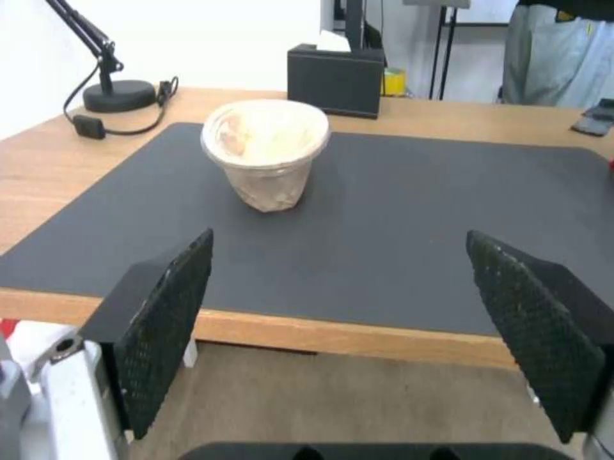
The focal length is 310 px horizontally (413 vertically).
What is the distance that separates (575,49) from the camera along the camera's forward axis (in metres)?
0.94

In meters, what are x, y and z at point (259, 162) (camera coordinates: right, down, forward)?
(-0.044, -0.047, 0.287)

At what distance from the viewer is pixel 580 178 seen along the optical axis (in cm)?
44.0

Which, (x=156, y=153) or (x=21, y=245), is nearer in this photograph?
(x=21, y=245)

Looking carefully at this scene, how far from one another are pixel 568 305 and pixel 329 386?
1127 mm

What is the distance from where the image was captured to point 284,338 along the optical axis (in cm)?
24.7

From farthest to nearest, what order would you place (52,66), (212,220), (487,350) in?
(52,66)
(212,220)
(487,350)

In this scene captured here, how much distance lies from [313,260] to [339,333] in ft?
0.24

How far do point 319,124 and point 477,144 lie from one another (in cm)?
32.8

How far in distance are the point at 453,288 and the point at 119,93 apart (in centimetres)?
69.9

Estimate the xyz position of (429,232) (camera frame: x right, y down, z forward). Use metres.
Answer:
(0.134, 0.001, 0.338)

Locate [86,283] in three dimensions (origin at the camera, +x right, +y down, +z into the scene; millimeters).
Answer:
(-193, 35, 268)

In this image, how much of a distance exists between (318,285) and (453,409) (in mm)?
1029

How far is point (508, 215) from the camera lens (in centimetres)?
36.7

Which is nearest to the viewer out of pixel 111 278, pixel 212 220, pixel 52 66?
pixel 111 278

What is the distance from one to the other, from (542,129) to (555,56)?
537 millimetres

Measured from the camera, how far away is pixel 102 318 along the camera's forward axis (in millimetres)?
78

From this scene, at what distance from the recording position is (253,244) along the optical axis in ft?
1.04

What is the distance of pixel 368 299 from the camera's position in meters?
0.26

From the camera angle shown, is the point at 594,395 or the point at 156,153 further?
the point at 156,153

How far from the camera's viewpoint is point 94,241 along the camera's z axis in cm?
31.4

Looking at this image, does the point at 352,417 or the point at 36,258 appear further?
the point at 352,417

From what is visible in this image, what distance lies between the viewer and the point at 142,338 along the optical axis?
79 millimetres
